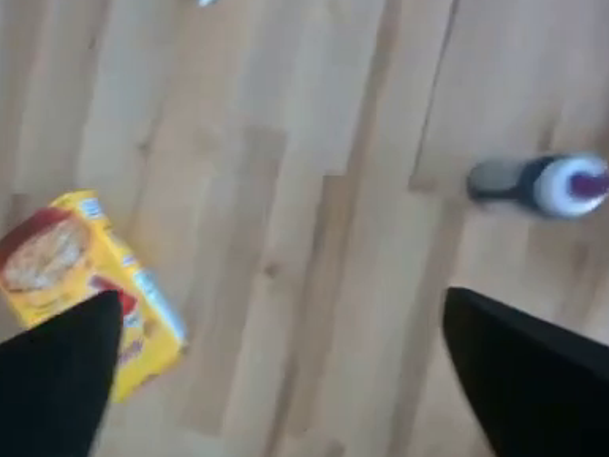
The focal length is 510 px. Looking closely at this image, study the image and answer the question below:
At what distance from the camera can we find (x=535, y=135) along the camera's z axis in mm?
363

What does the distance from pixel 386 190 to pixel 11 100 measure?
261mm

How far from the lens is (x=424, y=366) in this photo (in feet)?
1.202

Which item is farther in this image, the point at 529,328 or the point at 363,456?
the point at 363,456

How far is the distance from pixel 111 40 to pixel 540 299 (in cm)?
34.0

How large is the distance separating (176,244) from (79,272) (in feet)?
0.224

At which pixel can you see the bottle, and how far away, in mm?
(543, 185), 275 mm

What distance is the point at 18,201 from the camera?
0.332 m

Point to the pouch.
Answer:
(86, 296)

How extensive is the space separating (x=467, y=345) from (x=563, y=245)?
30.3 cm

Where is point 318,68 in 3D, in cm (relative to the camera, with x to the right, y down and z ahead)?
(0.9, -10.6, 34.7)

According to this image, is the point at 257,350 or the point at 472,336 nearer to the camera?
the point at 472,336

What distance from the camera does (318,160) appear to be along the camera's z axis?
0.351m

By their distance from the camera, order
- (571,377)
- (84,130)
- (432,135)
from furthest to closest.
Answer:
(432,135), (84,130), (571,377)

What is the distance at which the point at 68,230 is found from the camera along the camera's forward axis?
0.296 meters

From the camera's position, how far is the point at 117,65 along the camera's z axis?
13.13 inches

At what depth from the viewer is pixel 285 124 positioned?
0.347 m

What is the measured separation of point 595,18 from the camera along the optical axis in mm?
361

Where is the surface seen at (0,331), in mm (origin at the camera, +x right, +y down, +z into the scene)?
(-211, 72, 337)
